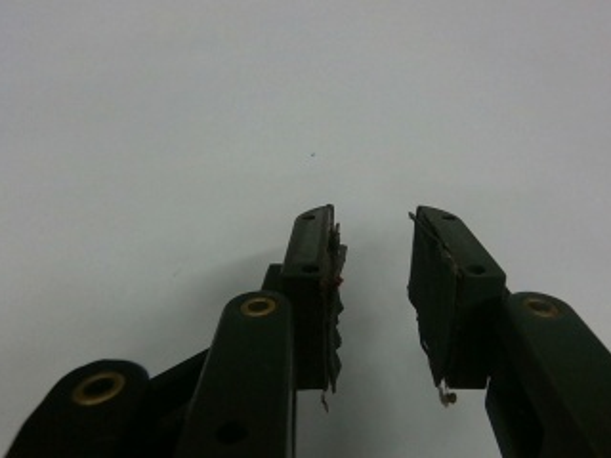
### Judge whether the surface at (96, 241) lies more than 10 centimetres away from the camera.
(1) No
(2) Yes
(2)

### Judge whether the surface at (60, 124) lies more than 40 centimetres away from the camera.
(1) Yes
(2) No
(2)

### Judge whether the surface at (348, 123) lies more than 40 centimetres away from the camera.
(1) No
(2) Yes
(1)

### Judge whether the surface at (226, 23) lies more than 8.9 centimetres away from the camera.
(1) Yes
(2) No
(1)

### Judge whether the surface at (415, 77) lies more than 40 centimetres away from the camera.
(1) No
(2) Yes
(1)

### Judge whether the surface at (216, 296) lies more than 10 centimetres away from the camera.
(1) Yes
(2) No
(1)

